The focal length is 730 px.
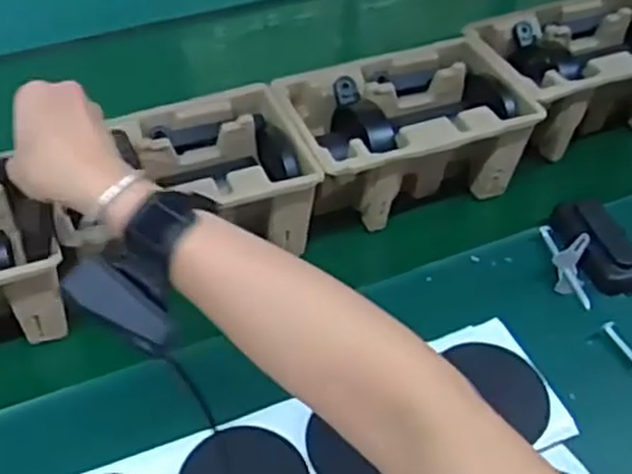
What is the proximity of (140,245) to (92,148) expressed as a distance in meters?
0.076

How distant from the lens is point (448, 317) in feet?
2.198

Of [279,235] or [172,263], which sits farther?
[279,235]

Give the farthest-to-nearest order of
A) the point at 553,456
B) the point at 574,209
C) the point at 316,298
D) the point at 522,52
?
the point at 522,52
the point at 574,209
the point at 553,456
the point at 316,298

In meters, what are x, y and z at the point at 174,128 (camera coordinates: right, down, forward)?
(-0.134, -0.102, 0.678)

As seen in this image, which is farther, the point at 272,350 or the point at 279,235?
the point at 279,235

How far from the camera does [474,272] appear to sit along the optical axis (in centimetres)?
68.6

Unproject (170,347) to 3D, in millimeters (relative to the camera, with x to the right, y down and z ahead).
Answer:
(-113, 86, 558)

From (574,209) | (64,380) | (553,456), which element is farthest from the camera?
(574,209)

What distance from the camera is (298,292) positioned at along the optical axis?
38.2 centimetres

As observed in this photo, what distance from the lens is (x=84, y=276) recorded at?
406 mm

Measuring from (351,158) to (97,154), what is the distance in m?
0.260

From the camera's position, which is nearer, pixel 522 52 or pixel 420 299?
pixel 420 299

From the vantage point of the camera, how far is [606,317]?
639 millimetres

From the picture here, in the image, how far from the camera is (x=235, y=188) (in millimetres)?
607

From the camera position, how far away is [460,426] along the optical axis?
12.94 inches

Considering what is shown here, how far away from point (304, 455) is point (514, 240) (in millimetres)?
316

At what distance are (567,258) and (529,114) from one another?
14.1cm

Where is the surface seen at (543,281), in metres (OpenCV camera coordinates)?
(0.205, 0.040, 0.670)

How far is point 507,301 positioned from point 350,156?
7.61 inches

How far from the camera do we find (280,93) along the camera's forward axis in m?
0.692

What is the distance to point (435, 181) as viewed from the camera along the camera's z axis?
74.8 centimetres

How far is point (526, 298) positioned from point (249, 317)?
355 millimetres
